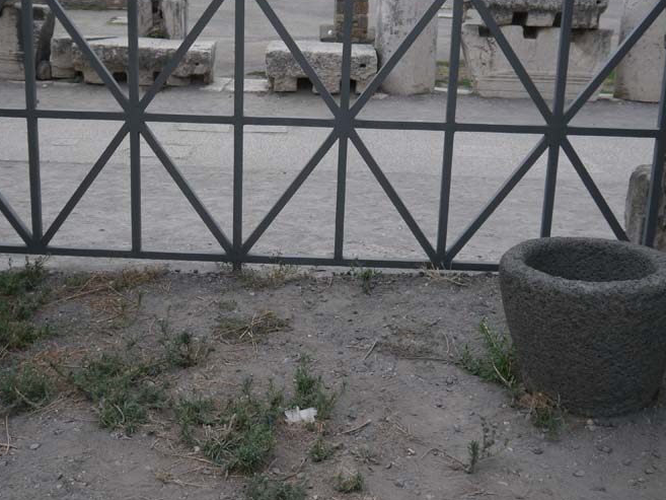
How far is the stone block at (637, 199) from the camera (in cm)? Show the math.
Edges: (642, 164), (631, 242)
Actual size ≈ 36.1 cm
Apparent size = √((642 − 631)² + (242 − 164)²) = 79 px
Focal length ≈ 840 px
Depth = focal length × actual size / apparent size = 840 × 36.1 / 79 = 383.8 cm
